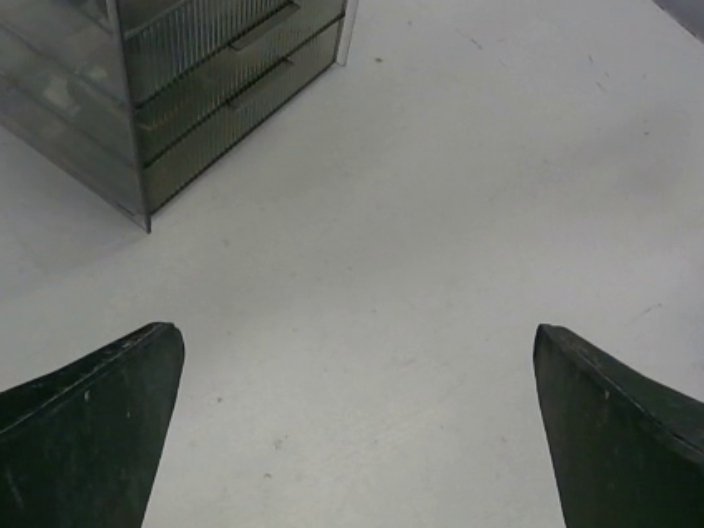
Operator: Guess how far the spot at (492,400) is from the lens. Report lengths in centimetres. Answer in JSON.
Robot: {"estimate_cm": 43.0}
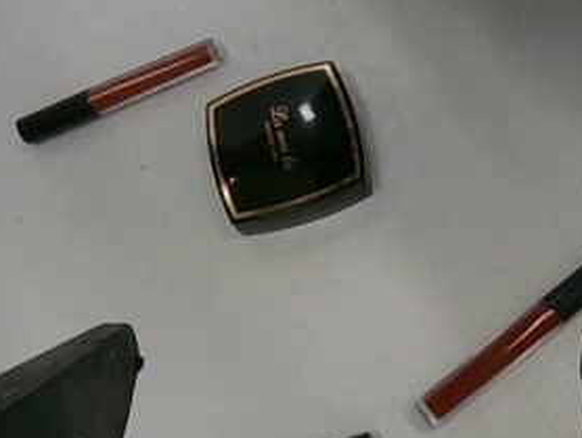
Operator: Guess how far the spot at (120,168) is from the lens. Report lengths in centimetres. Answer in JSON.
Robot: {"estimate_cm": 40.4}
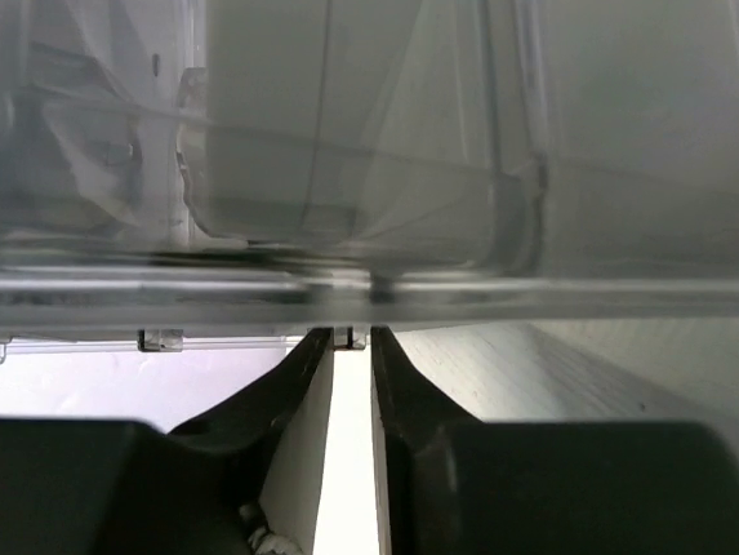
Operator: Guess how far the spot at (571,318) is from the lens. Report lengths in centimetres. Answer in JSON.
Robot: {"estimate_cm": 13.0}
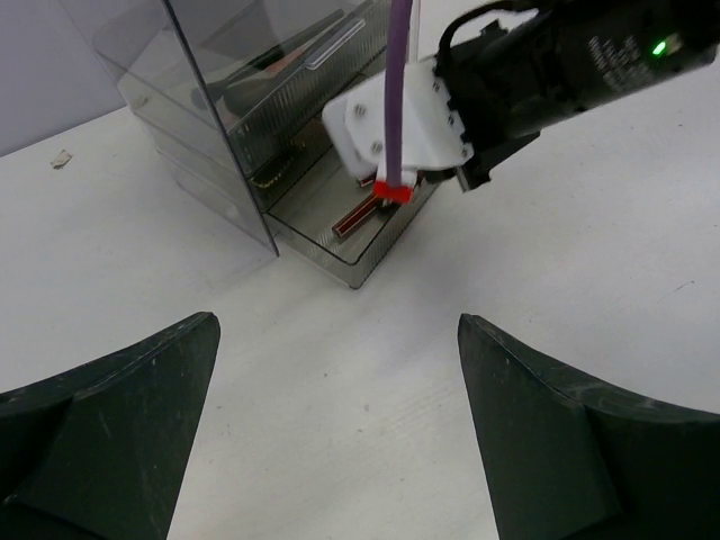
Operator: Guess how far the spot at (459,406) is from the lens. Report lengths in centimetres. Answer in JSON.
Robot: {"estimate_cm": 36.2}
